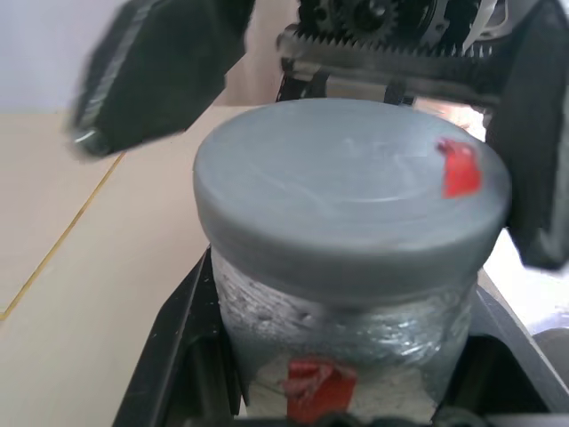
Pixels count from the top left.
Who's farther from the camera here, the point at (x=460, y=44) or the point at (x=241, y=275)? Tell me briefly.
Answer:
Probably the point at (x=460, y=44).
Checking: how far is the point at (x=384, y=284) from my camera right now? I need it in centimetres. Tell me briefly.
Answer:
It's 5.2 centimetres away.
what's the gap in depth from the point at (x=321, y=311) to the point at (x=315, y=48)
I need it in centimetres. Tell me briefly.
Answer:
The gap is 4.0 centimetres.
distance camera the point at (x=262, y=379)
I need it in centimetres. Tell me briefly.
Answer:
Approximately 6.1 centimetres.
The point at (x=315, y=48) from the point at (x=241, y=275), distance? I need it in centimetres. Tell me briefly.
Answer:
Best guess: 6.9 centimetres.
